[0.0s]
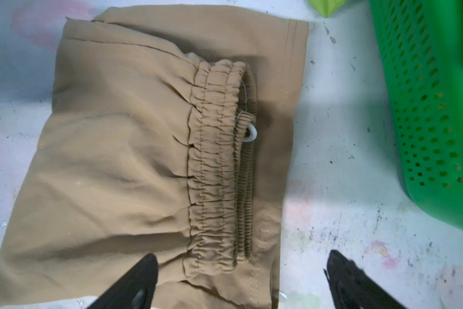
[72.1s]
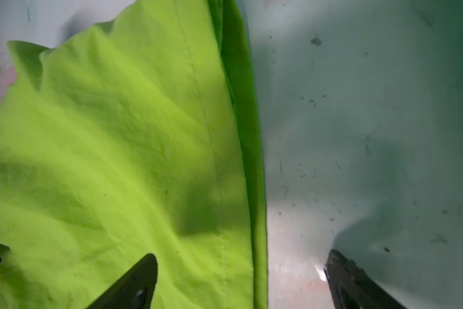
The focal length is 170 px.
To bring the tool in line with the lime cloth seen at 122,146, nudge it left.
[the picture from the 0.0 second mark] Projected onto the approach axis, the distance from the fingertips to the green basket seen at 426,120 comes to 0.061 m.
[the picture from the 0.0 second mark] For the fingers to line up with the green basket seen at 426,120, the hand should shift 0.138 m right.
